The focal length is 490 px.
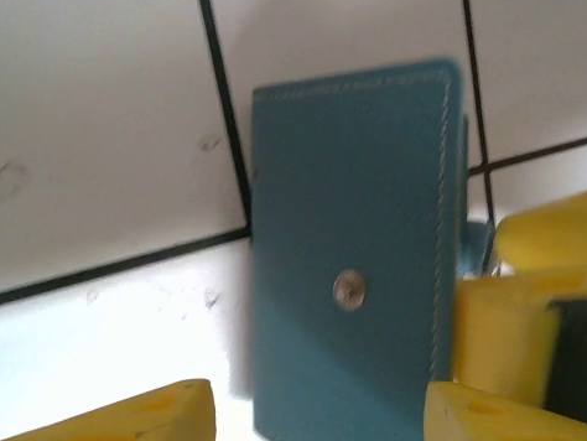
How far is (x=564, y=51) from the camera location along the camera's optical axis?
0.205 meters

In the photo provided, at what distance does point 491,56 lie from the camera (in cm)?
19.1

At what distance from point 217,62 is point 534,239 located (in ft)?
0.378

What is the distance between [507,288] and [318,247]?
4.9 centimetres

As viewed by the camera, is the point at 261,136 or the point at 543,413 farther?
the point at 261,136

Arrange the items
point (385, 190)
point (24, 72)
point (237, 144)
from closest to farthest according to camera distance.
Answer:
point (385, 190) < point (24, 72) < point (237, 144)

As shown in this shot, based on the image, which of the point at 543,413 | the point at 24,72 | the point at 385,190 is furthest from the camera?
the point at 24,72

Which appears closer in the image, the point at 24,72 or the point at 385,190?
the point at 385,190

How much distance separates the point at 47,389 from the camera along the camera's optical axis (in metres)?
0.142

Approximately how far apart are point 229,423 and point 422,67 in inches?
5.03

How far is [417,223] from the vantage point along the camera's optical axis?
0.106 meters

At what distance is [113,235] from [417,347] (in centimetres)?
9.2

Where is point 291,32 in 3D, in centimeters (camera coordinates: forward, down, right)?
(15.9, -6.1, -0.1)

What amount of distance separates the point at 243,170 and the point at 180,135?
0.022 metres

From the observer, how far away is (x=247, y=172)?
6.23 inches

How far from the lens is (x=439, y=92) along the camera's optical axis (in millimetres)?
101

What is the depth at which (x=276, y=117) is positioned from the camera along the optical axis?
13.6cm

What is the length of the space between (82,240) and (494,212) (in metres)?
0.155

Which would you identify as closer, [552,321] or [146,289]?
[552,321]

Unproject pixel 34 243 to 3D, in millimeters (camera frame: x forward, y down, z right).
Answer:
(137, 6, -72)

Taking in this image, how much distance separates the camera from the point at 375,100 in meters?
0.112

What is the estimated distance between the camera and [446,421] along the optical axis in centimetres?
7.9

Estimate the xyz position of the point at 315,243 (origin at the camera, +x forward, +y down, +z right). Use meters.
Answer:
(0.128, 0.006, 0.006)
